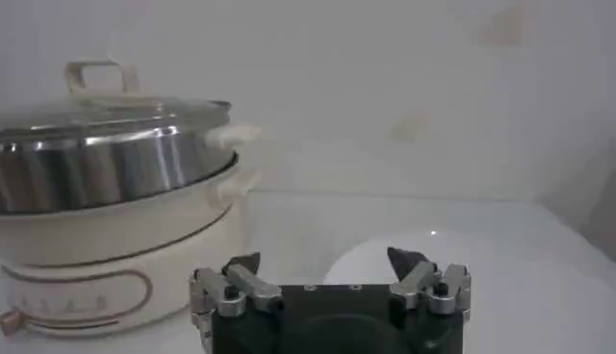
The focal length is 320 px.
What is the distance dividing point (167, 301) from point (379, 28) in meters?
0.542

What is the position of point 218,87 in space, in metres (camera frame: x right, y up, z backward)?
(-0.192, 0.198, -0.657)

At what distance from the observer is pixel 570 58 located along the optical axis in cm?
52.2

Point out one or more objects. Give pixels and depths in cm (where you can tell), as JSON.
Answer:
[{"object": "steamer", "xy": [106, 167], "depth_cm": 27.7}, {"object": "plate", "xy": [385, 265]}]

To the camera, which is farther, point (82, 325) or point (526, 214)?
point (526, 214)

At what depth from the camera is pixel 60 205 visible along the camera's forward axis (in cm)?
27.4

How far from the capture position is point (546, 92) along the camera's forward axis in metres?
0.546

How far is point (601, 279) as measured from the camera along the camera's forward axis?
384mm

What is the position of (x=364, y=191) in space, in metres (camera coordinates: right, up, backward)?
(0.116, -0.022, -0.674)

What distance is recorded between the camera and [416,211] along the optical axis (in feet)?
1.945

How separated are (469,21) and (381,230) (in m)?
0.387

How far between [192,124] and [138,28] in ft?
1.579

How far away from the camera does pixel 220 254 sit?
15.27 inches

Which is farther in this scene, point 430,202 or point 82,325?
point 430,202

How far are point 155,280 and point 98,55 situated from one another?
1.990 ft

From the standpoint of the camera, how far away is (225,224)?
390 millimetres

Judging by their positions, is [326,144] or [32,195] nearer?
[32,195]

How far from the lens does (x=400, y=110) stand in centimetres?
60.3
